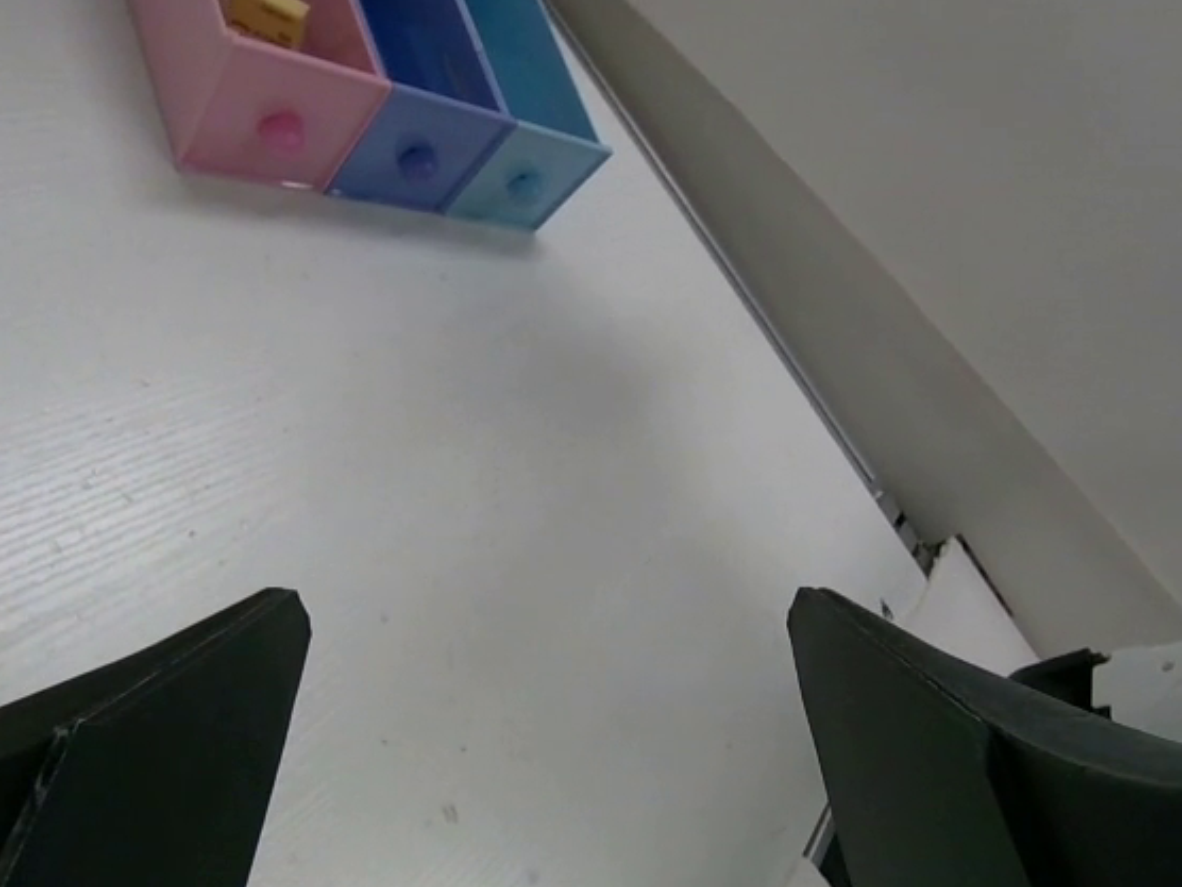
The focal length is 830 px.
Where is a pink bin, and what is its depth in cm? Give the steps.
Pixel: (266, 113)
Edge pixels: (156, 90), (387, 90)
Apparent size = 387 − 156 = 231 px
Actual size ≈ 10.5 cm
Depth = focal length × actual size / apparent size = 830 × 10.5 / 231 = 37.7 cm
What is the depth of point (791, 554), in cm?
56.7
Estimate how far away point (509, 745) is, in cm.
36.2
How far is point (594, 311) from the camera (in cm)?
53.4
